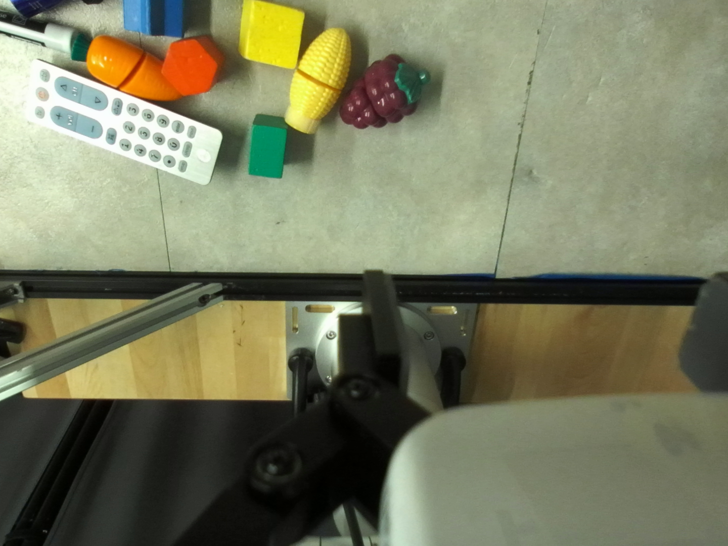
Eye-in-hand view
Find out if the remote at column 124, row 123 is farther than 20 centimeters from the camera Yes
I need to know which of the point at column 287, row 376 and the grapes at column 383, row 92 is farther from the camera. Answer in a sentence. Out of the point at column 287, row 376 and the grapes at column 383, row 92, the one further from the camera is the point at column 287, row 376.
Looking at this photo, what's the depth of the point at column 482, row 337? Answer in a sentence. Along the camera's viewing axis, the point at column 482, row 337 is 56.0 centimeters out.
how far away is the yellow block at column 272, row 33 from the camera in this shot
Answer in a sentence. The distance from the camera to the yellow block at column 272, row 33 is 38.1 centimeters.
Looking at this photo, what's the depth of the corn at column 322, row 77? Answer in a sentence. The camera is separated from the corn at column 322, row 77 by 39.0 centimeters.
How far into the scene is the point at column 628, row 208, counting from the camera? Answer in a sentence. The point at column 628, row 208 lies at roughly 50.2 centimeters from the camera.
